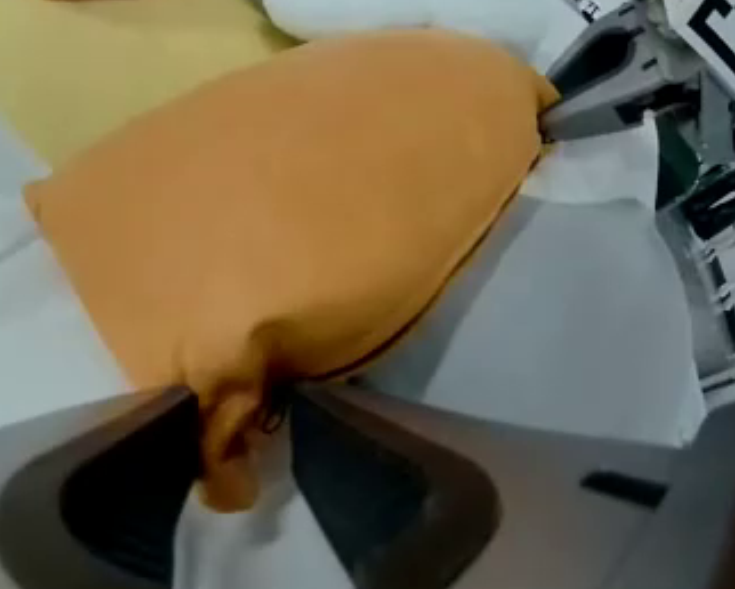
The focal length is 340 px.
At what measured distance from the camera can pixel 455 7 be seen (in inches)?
8.88

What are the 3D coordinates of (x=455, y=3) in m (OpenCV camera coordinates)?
(0.088, -0.218, 0.225)

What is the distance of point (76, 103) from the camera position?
142 mm

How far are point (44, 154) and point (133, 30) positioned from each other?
0.139 m

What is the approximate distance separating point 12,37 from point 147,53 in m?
0.110

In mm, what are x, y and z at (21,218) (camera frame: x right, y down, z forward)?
(-172, -32, 113)

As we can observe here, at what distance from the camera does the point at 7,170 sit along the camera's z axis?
0.112 meters

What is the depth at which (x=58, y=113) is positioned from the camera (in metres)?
0.134

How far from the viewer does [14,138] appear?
0.115 meters

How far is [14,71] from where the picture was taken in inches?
4.48

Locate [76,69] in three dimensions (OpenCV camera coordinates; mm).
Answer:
(-190, -152, 143)

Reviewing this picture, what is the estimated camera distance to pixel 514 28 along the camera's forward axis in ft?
0.795

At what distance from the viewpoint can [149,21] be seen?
18.4cm

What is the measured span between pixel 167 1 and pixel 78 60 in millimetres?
116

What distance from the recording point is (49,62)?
13.0 cm

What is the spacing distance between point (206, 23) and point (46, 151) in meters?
0.188
